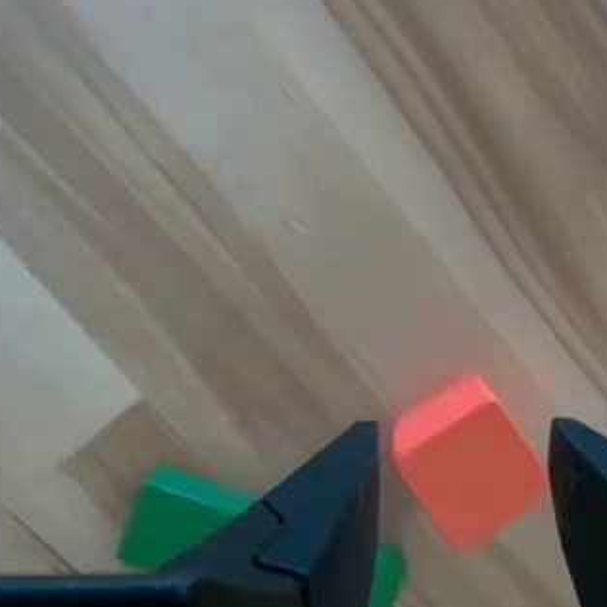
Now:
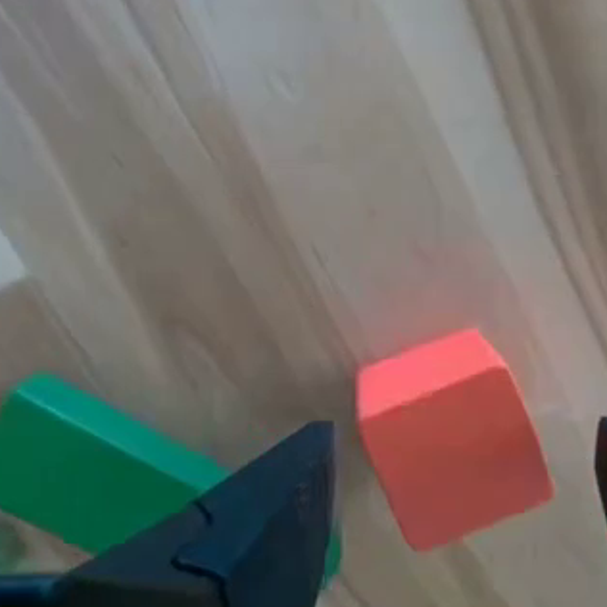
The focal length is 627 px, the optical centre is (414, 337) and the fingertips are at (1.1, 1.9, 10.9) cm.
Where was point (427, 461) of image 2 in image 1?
[449, 478]
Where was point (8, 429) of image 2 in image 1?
[145, 511]
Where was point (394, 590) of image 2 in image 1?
[454, 591]
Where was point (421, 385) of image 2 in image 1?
[437, 424]
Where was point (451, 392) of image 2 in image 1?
[459, 426]
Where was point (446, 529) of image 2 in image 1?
[479, 530]
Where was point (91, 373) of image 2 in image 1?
[197, 460]
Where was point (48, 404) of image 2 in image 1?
[171, 487]
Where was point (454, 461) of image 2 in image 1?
[469, 474]
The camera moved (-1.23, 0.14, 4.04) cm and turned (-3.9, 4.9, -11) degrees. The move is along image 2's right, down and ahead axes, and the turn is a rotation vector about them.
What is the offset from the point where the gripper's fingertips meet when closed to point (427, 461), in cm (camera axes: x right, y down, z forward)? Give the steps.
Match in image 1: (449, 478)
Lens distortion: small
Corrected for the turn = (449, 478) rotated by (3.9, -4.9, 11) degrees = (372, 433)
Shift in x = 372 - 427 = -55 px
Pixels from centre = 372 - 414 = -42 px
Depth = (focal length * move right - pixels from centre * move ahead) / shift = (627 * (-1.23) - (-42) * 4.04) / (-55) = (-771.21 - (-169.68)) / (-55) = -601.53 / (-55) = 10.9 cm
Right of the camera = (x - centre x) * depth / focal length = (427 - 414) * 10.9 / 627 = 0.2 cm
Down from the camera = (y - centre y) * depth / focal length = (461 - 337) * 10.9 / 627 = 2.2 cm
From the fingertips = (right, down, depth) - fingertips = (0.2, 2.2, 10.9) - (1.1, 1.9, 10.9) = (-0.9, 0.3, 0.0) cm
Would closing now pinch that exact spot? yes
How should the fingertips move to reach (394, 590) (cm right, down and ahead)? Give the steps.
Match in image 1: (454, 591)
Lens distortion: small
Corrected for the turn = (454, 591) rotated by (3.9, -4.9, 11) degrees = (356, 541)
Shift in y = 541 - 590 = -49 px
Pixels from centre = 541 - 337 = 204 px
Depth = (focal length * move down - pixels from centre * move ahead) / shift = (627 * 0.14 - 204 * 4.04) / (-49) = (87.78 - 824.16) / (-49) = -736.38 / (-49) = 15.0 cm
Right of the camera = (x - centre x) * depth / focal length = (394 - 414) * 15.0 / 627 = -0.5 cm
Down from the camera = (y - centre y) * depth / focal length = (590 - 337) * 15.0 / 627 = 6.1 cm
From the fingertips = (right, down, depth) - fingertips = (-0.5, 6.1, 15.0) - (1.1, 1.9, 10.9) = (-1.6, 4.2, 4.1) cm
Would closing now pinch that exact spot? no
